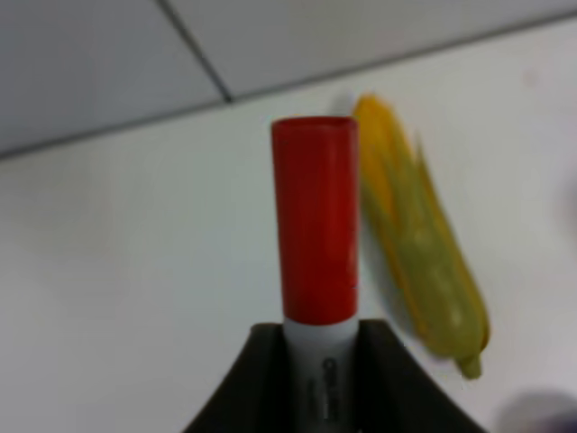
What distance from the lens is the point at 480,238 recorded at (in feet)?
1.230

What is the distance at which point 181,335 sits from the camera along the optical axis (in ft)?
1.241

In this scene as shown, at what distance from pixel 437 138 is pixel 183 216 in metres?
0.187

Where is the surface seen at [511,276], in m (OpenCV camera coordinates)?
(0.147, 0.038, 0.372)

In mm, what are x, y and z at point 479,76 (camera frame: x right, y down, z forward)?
(130, -101, 387)

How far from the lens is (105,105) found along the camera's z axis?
375mm

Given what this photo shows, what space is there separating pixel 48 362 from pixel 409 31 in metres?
0.330

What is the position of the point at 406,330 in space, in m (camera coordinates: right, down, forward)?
(0.076, 0.075, 0.372)

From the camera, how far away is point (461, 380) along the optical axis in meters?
0.367

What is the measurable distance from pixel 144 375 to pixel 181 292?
6.1 centimetres

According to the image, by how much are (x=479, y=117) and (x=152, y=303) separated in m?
0.262

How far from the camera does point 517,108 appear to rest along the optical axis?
15.09 inches

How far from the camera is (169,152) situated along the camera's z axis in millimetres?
394

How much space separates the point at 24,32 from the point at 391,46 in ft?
0.733

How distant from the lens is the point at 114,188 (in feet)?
1.290

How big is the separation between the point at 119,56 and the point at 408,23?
177 mm

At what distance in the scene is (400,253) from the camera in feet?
1.104

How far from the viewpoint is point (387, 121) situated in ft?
1.132
